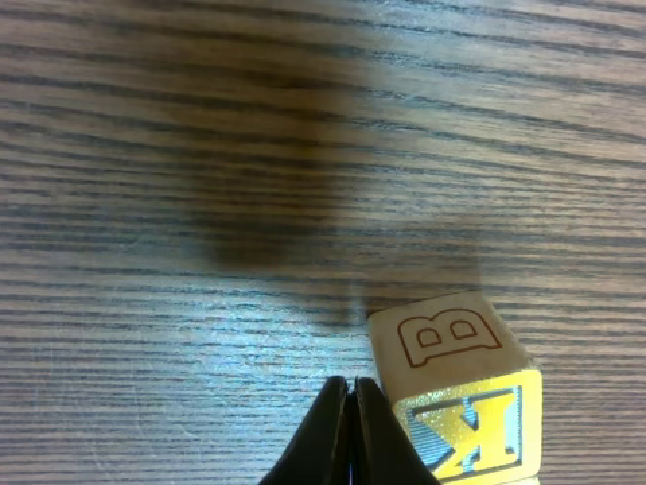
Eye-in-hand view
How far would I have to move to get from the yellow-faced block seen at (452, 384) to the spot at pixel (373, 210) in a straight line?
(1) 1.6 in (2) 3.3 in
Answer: 1
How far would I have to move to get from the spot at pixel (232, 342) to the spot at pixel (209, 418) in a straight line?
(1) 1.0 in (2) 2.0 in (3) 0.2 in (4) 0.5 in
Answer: 1
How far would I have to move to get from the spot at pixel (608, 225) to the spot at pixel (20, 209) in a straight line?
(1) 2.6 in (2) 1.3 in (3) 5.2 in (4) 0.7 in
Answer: 3
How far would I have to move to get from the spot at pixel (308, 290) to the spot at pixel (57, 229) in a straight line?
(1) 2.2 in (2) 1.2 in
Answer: 1
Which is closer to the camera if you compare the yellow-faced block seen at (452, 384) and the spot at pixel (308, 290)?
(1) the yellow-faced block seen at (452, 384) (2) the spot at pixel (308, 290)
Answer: 1
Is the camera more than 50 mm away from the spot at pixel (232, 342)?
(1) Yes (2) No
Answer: 1
